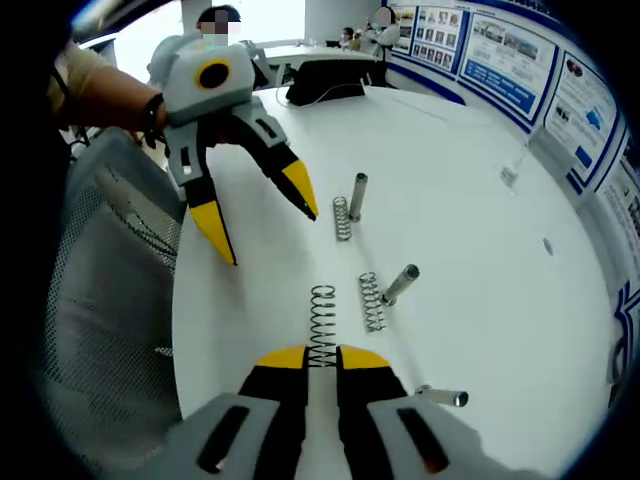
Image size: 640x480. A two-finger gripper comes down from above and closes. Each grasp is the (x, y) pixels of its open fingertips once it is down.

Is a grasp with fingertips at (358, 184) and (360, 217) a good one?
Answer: Yes

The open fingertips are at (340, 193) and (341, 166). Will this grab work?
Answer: No

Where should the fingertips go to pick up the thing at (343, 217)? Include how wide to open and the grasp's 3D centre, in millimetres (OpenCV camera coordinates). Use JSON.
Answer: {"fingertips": [[343, 191], [370, 207]], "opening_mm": 33, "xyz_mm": [34, -48, 209]}

